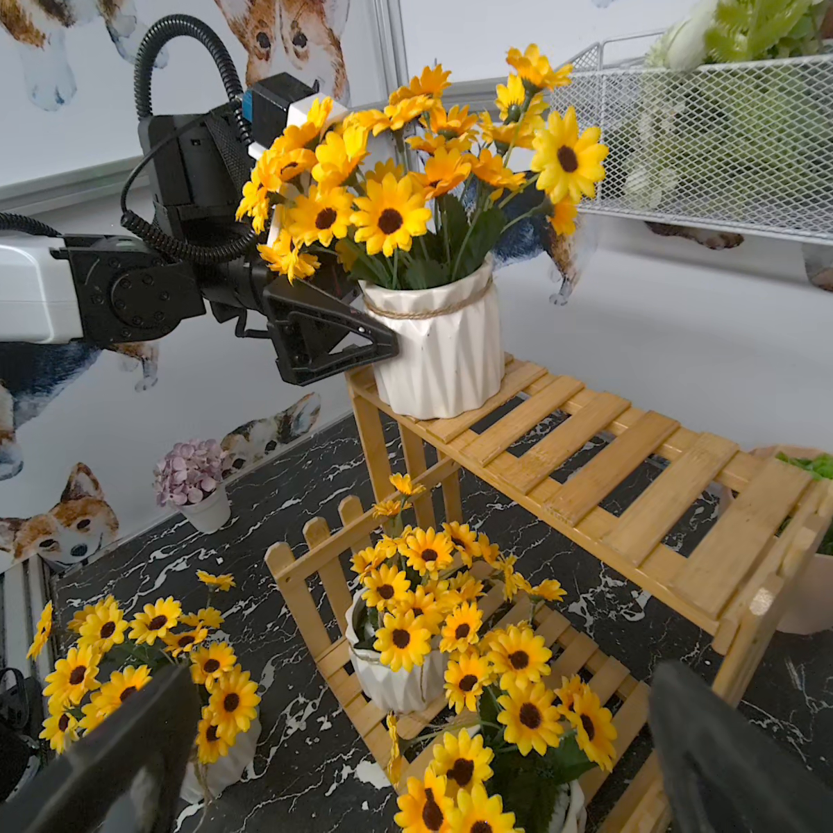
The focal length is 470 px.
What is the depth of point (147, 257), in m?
0.307
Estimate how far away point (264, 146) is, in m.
0.273
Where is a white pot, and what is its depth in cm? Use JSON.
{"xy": [445, 371], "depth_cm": 28.9}
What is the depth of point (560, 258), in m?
0.650
